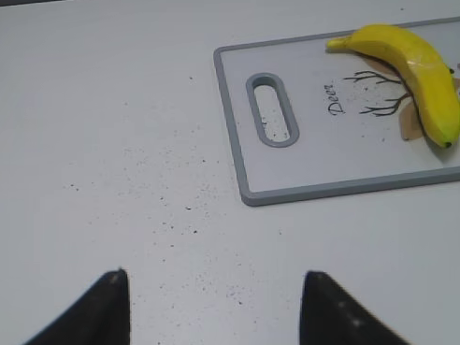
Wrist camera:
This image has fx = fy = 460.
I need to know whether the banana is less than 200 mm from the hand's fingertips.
No
